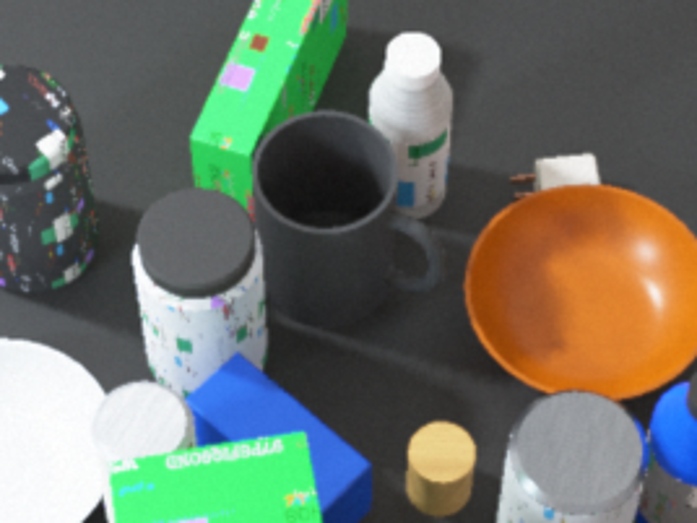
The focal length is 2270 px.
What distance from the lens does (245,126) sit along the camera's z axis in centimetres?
131.4

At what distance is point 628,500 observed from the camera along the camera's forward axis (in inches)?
46.44

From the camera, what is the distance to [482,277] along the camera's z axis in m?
1.34

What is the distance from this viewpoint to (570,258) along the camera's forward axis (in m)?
1.37

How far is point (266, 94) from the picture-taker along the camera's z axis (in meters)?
1.32

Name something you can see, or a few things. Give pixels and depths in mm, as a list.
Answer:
- bowl (589, 290): 1361 mm
- jar (198, 287): 1211 mm
- mug (334, 191): 1369 mm
- bottle (414, 120): 1304 mm

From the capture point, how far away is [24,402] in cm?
131.2

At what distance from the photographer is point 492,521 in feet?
4.22
